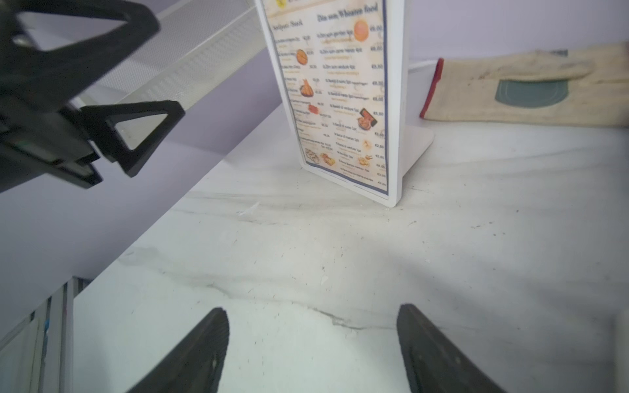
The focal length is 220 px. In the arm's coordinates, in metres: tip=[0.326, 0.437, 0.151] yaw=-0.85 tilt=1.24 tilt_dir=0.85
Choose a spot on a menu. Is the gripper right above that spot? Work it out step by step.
Menu: at (328, 34)
Spot straight below the gripper: (366, 365)
Offset right in the image ≈ 0.030 m, ignoring height (the point only appears left of the landing spot because of the viewpoint)
Offset up in the image ≈ 0.198 m
Image right, in the arm's axes = (cos(yaw), sin(yaw)) = (cos(-0.85), sin(-0.85)) = (0.660, -0.751)
Image up, in the arm's axes = (-sin(yaw), cos(yaw)) = (0.751, 0.660)
Move = offset right × image right + offset up × image up = 0.030 × (0.660, -0.751) + 0.198 × (0.751, 0.660) = (0.168, 0.108) m
New position = tip + move = (0.326, 0.437) + (0.168, 0.108) = (0.494, 0.545) m
Distance to move = √(0.168² + 0.108²) = 0.200 m
Lined up (within 0.02 m)? 0.200 ≥ 0.02, so no
